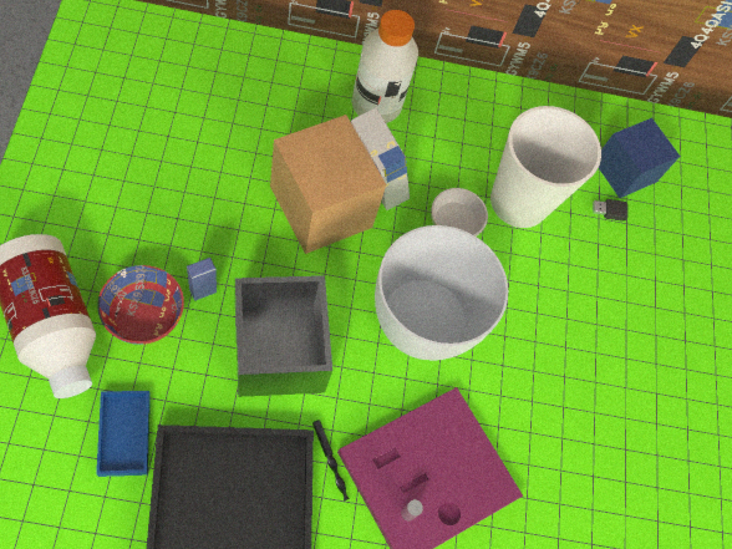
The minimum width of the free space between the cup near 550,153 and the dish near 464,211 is 1.3 cm.
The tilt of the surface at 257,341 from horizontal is 0°.
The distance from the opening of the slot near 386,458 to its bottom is 0.5 cm.
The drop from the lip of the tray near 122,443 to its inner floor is 0.8 cm.
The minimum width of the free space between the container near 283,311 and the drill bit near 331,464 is 2.4 cm.
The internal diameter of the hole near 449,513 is 1.9 cm.
